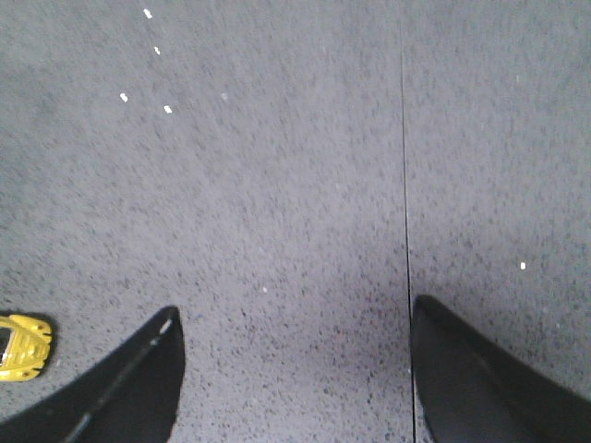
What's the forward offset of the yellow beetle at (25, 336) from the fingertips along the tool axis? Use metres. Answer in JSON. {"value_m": 0.181}
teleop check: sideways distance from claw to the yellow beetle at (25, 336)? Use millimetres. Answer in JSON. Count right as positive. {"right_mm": -199}
